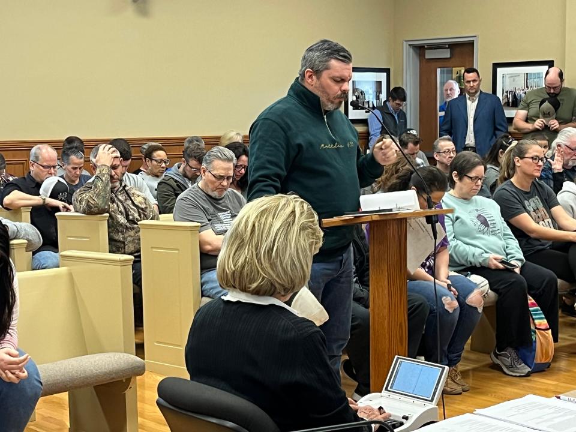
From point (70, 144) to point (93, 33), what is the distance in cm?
220

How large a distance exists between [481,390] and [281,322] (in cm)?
268

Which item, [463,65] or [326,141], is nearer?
[326,141]

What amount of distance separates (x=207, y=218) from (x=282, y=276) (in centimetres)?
269

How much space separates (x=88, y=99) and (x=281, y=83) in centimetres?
261

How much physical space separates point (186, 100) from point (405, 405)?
269 inches

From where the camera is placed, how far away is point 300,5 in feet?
33.6

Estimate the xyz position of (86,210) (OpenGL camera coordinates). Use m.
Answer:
(-1.15, 0.03, -4.78)

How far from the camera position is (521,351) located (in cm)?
454

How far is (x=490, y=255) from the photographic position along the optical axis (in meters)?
4.60

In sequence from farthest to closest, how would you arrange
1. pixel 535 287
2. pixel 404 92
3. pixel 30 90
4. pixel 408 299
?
pixel 404 92
pixel 30 90
pixel 535 287
pixel 408 299

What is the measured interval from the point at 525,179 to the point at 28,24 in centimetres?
514

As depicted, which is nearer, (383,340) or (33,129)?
(383,340)

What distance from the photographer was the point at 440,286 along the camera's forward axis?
428 centimetres

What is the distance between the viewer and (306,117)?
3016mm

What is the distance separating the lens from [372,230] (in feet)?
9.71

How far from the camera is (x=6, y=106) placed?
7887 millimetres

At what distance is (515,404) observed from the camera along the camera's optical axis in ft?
6.51

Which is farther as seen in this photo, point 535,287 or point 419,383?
point 535,287

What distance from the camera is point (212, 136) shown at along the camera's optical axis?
9.43 meters

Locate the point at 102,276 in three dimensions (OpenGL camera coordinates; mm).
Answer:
(-815, -266, -3684)

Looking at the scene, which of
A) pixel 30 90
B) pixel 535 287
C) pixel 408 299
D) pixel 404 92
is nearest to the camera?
pixel 408 299

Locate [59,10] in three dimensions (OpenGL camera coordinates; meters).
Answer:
(-2.24, 2.01, -8.18)
